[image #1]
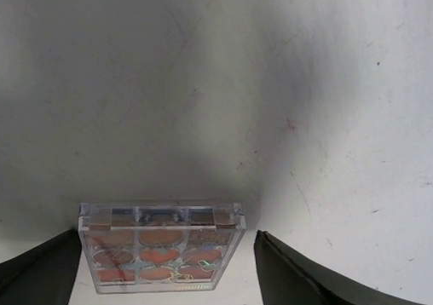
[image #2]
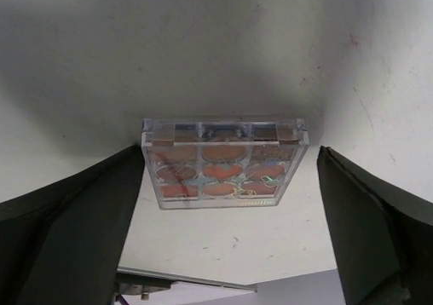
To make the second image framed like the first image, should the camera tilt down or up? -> up
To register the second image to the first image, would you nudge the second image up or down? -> down
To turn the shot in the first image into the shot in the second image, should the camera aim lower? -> yes
